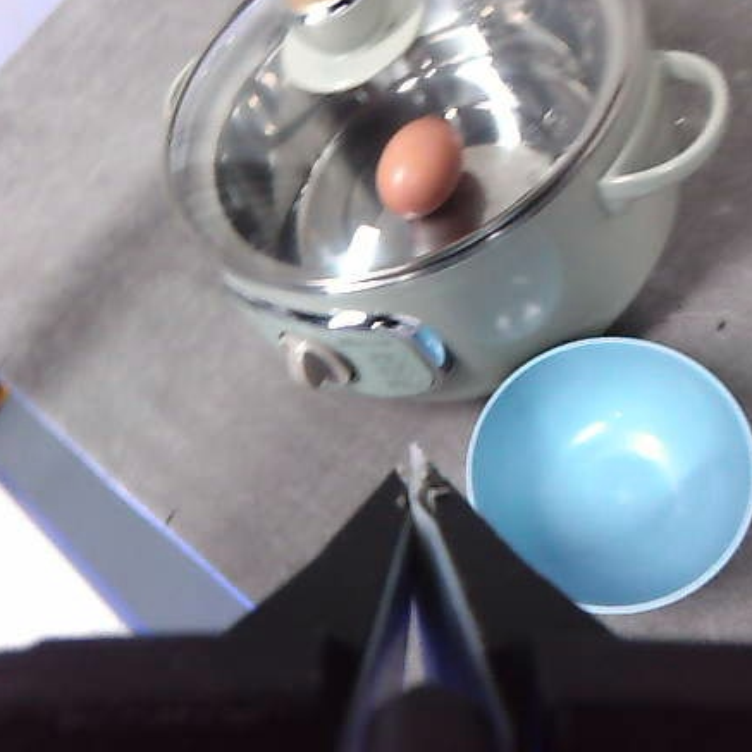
Q1. For the shortest reach from an image edge to the lid, should the arm enter from the right or left edge?
A1. Right

Q2. If arms enter from the left and right edges of the photo and the nearer arm always does the grasp, should the left arm take the lid?
A2. No

Q3. Would you need to subtract from the blue bowl @ (615, 458)'s x-coordinate to reach the centre's x?
A3. Yes

